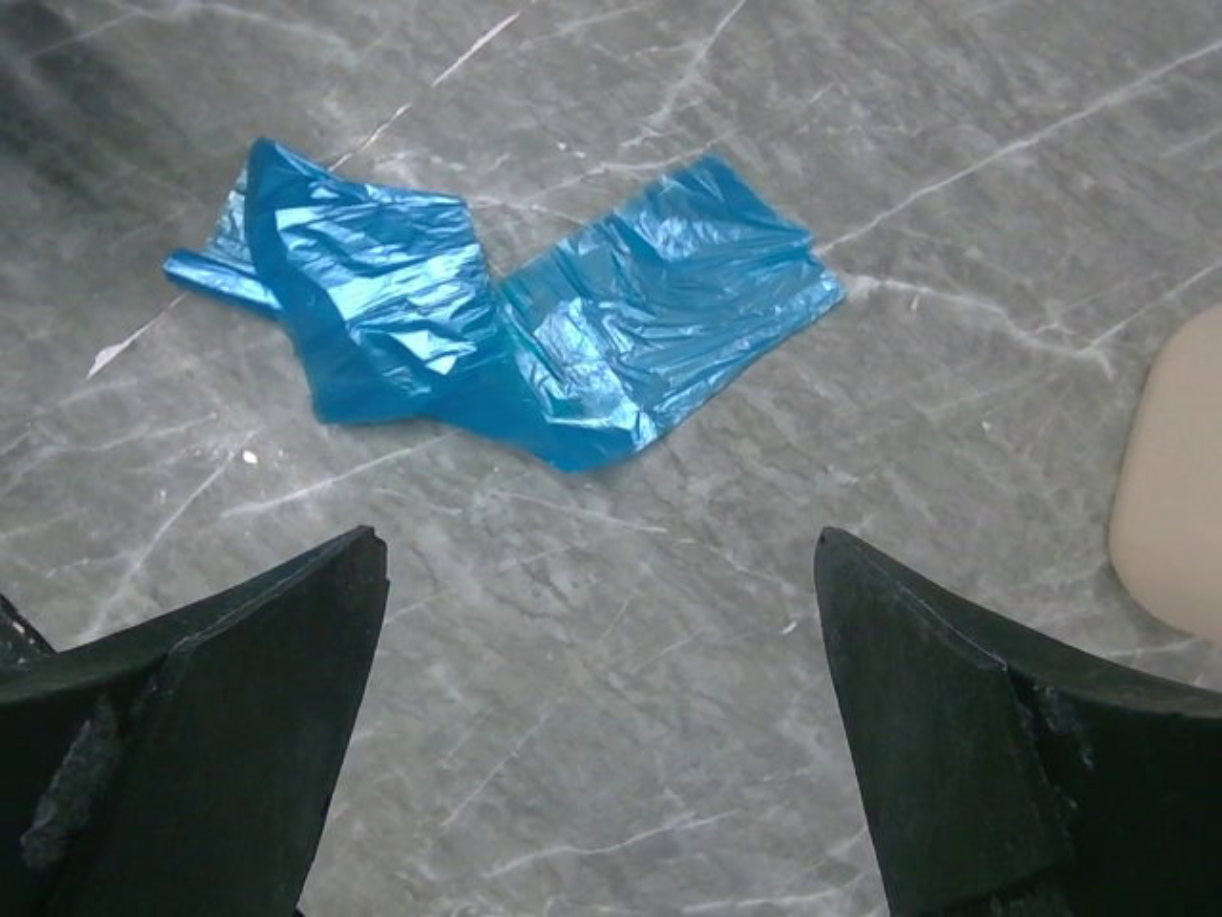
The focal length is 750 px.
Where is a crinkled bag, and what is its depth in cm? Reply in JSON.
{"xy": [569, 362], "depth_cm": 39.1}
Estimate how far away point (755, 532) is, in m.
0.396
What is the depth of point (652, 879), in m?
0.386
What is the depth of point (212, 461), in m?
0.378
